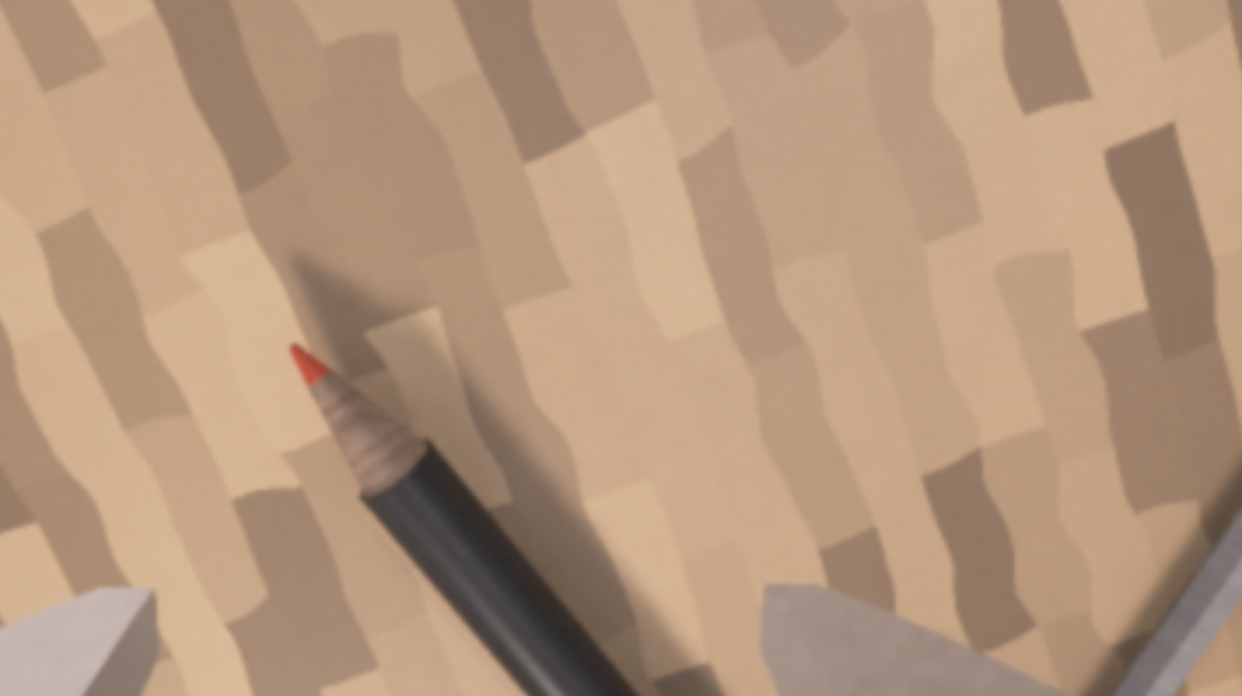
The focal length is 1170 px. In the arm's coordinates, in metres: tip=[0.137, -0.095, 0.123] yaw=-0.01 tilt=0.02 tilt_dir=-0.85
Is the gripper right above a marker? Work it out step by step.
Marker: at (502, 596)
Going straight down, the gripper lands at: (451, 379)
Gap right in the picture ≈ 0.008 m
Gap up in the picture ≈ -0.036 m
Picture right, in the arm's axes = (cos(yaw), sin(yaw)) = (cos(-0.01), sin(-0.01)) = (1.000, -0.010)
Picture up, in the arm's axes = (-sin(yaw), cos(yaw)) = (0.010, 1.000)
Move = gap right × picture right + gap up × picture up = 0.008 × (1.000, -0.010) + (-0.036) × (0.010, 1.000) = (0.008, -0.036) m
New position = tip + move = (0.137, -0.095) + (0.008, -0.036) = (0.145, -0.131) m
Distance to move = √(0.008² + (-0.036)²) = 0.037 m
Lined up (within 0.02 m)? 0.037 ≥ 0.02, so no
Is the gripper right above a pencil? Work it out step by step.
Pencil: at (1219, 582)
Going straight down, the gripper lands at: (451, 379)
Gap right in the picture ≈ 0.145 m
Gap up in the picture ≈ -0.040 m
Picture right, in the arm's axes = (cos(yaw), sin(yaw)) = (cos(-0.01), sin(-0.01)) = (1.000, -0.010)
Picture up, in the arm's axes = (-sin(yaw), cos(yaw)) = (0.010, 1.000)
Move = gap right × picture right + gap up × picture up = 0.145 × (1.000, -0.010) + (-0.040) × (0.010, 1.000) = (0.145, -0.041) m
New position = tip + move = (0.137, -0.095) + (0.145, -0.041) = (0.282, -0.136) m
Distance to move = √(0.145² + (-0.041)²) = 0.151 m
Lined up (within 0.02 m)? 0.151 ≥ 0.02, so no
